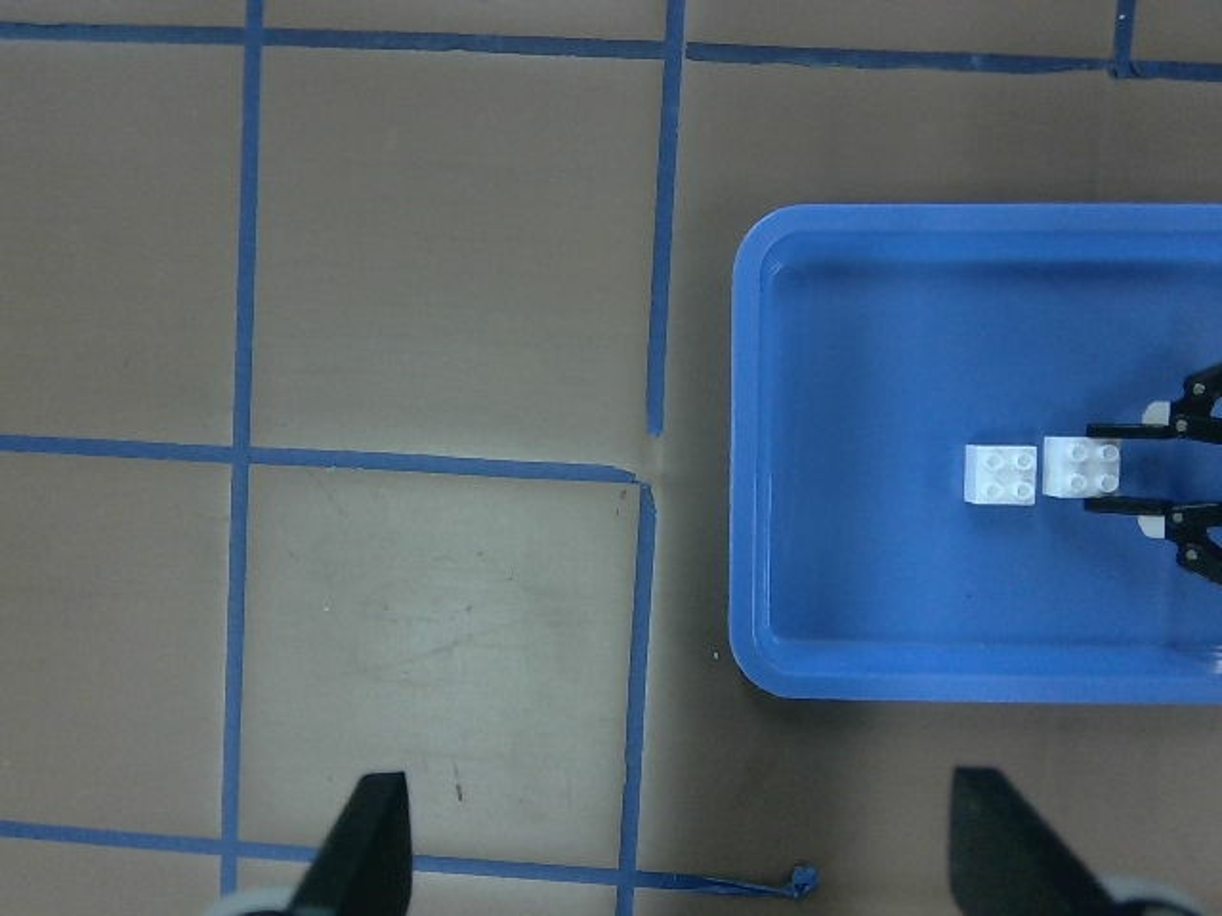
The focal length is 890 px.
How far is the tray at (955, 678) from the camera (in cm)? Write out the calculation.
True span ≈ 26.4 cm
Opposite edges: (975, 205), (975, 701)
Span in pixels = 701 - 205 = 496 px
Distance = focal length * true span / span in pixels = 890 * 26.4 / 496 = 47.4 cm
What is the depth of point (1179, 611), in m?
0.500
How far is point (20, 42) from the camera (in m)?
0.515
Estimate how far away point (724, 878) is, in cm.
52.3
